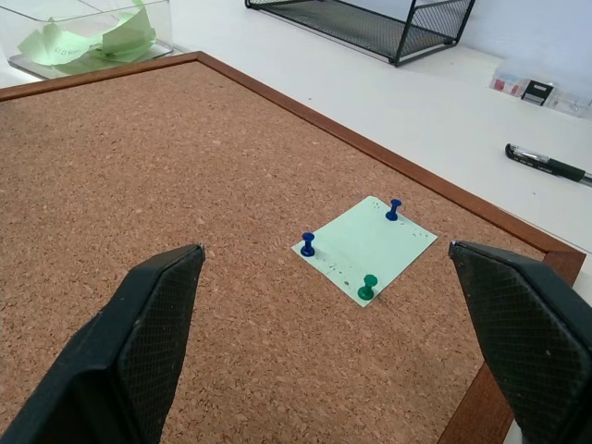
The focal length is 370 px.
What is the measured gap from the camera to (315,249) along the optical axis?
199 mm

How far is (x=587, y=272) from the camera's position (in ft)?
0.754

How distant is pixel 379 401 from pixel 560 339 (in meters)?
0.096

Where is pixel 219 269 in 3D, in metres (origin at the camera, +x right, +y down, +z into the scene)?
(-0.036, 0.024, 0.181)

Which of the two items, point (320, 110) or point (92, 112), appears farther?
point (320, 110)

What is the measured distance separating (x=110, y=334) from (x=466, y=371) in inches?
5.89

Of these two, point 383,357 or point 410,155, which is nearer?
point 383,357

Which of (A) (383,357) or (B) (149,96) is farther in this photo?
(B) (149,96)

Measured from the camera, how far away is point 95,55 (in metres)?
0.353

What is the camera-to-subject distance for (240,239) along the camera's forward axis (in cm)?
19.8

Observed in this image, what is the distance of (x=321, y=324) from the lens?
0.541 ft

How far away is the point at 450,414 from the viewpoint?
14.1 centimetres

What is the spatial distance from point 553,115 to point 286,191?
365 mm

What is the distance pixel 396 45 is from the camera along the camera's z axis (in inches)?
19.96

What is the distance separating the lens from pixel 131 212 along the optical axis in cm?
20.3

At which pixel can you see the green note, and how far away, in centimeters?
(364, 249), 20.3 centimeters

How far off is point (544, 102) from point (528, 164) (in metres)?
0.161

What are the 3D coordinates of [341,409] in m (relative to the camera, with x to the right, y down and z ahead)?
(0.019, 0.072, 0.138)
